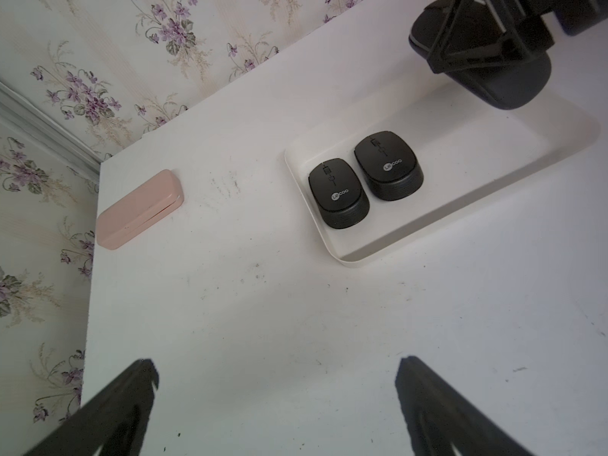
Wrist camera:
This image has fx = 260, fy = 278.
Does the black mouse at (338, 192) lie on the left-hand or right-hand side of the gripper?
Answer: right
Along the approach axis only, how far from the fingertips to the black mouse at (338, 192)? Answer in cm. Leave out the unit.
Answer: 22.8
